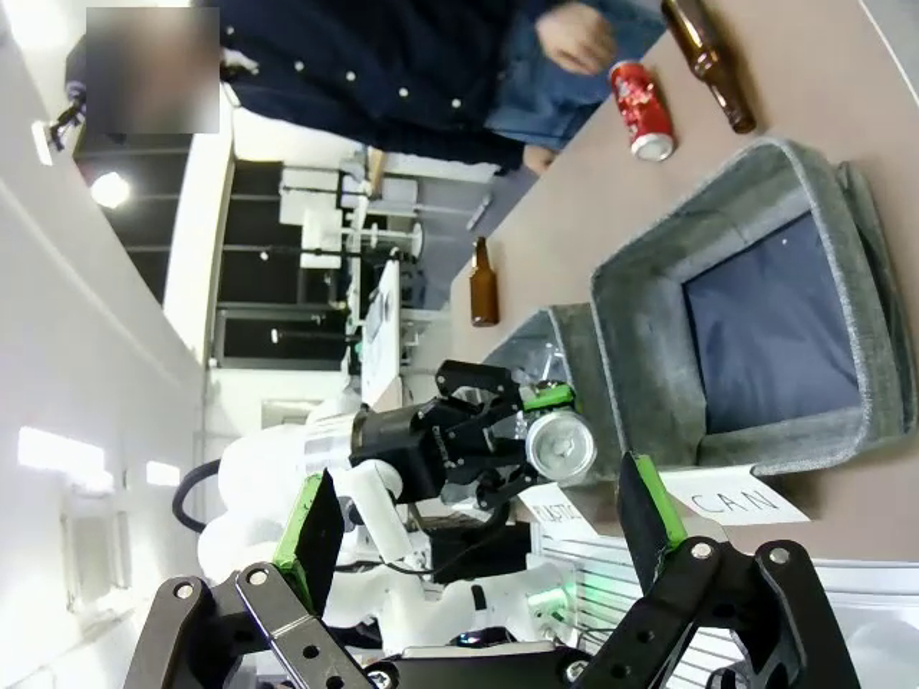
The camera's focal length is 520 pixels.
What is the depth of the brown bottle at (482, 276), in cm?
113.3
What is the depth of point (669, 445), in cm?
50.7
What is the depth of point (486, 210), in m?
3.701
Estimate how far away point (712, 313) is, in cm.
48.3
